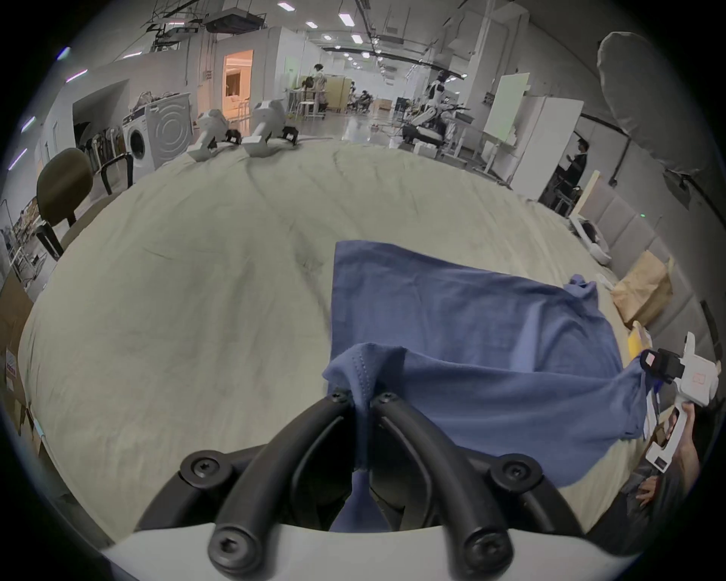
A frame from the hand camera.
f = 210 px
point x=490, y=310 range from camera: 24.3 cm.
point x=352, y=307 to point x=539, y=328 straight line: 25.8 cm.
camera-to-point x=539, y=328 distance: 23.0 cm.
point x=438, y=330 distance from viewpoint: 21.0 cm.
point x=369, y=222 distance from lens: 31.8 cm.
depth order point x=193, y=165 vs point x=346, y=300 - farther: Point x=193, y=165.
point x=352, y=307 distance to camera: 20.8 cm.
